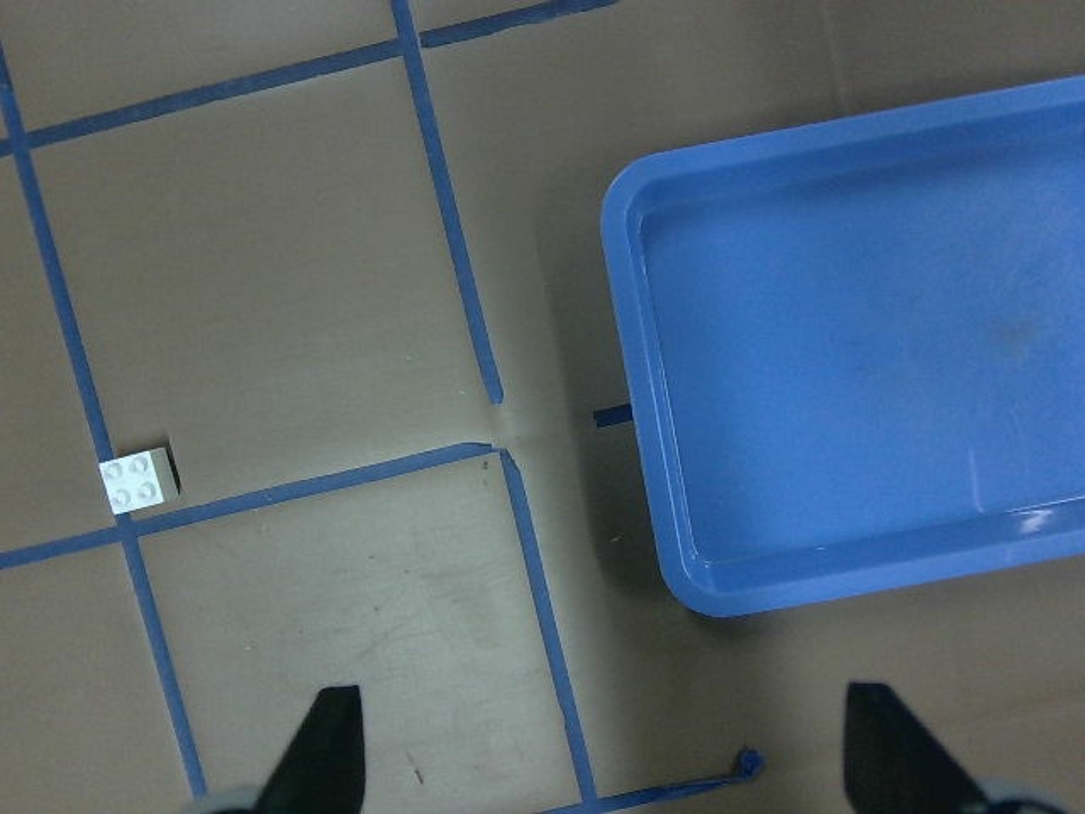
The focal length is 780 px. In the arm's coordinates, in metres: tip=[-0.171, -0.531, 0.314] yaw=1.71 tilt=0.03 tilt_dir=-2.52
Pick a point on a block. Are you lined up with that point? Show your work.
Block: at (138, 482)
Going straight down, the gripper lands at: (575, 462)
Offset right in the picture ≈ -0.269 m
Offset up in the picture ≈ -0.012 m
Picture right, in the arm's axes = (cos(yaw), sin(yaw)) = (cos(1.71), sin(1.71)) = (-0.139, 0.990)
Picture up, in the arm's axes = (-sin(yaw), cos(yaw)) = (-0.990, -0.139)
Move = offset right × picture right + offset up × picture up = -0.269 × (-0.139, 0.990) + (-0.012) × (-0.990, -0.139) = (0.049, -0.265) m
New position = tip + move = (-0.171, -0.531) + (0.049, -0.265) = (-0.122, -0.796) m
Length of the move = √(0.049² + (-0.265)²) = 0.269 m
Lined up (within 0.02 m)? 0.269 ≥ 0.02, so no
